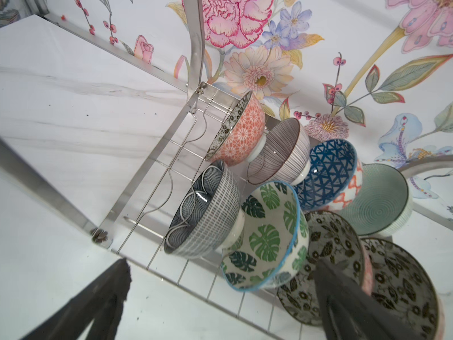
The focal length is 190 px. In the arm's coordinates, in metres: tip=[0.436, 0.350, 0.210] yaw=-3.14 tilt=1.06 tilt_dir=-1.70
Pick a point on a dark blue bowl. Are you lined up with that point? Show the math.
Dark blue bowl: pixel (334, 158)
Spot straight below the gripper: (186, 284)
Offset right in the picture: about 0.219 m
Offset up in the picture: about 0.162 m
Picture right, in the arm's axes = (cos(yaw), sin(yaw)) = (cos(-3.14), sin(-3.14)) = (-1.000, -0.002)
Picture up, in the arm's axes = (-sin(yaw), cos(yaw)) = (0.002, -1.000)
Move = offset right * picture right + offset up * picture up = 0.219 * (-1.000, -0.002) + 0.162 * (0.002, -1.000) = (-0.219, -0.162) m
Goal = tip + move = (0.436, 0.350) + (-0.219, -0.162) = (0.217, 0.188) m
Distance to move = sqrt((-0.219)^2 + (-0.162)^2) = 0.272 m
Lined up (within 0.02 m)? 0.272 >= 0.02, so no
